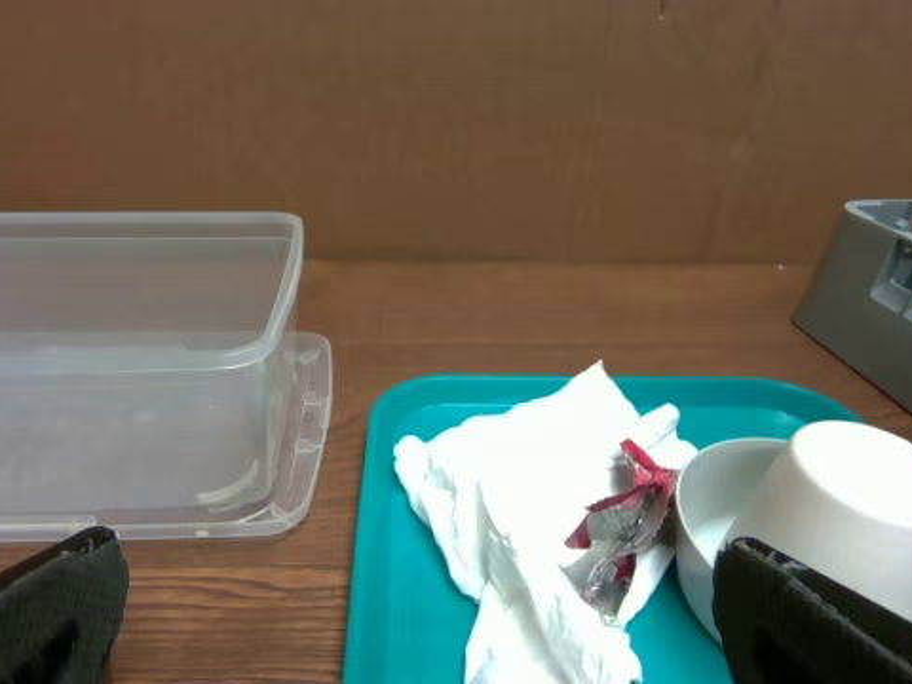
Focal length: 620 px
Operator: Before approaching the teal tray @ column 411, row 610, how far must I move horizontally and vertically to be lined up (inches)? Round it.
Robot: left 0 inches; down 6 inches
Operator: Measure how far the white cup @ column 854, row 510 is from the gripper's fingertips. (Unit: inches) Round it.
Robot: 8 inches
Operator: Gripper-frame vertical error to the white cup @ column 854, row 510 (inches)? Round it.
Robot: down 3 inches
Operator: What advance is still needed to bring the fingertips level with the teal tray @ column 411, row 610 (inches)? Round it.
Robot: 5 inches
